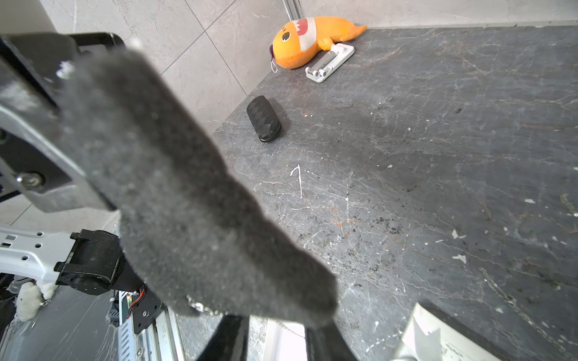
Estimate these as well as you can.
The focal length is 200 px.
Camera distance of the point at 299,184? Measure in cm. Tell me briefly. Around 36.4 cm.
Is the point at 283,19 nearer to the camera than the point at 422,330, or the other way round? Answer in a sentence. The nearer one is the point at 422,330.
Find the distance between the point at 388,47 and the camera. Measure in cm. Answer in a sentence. It's roughly 42.5 cm from the lens.
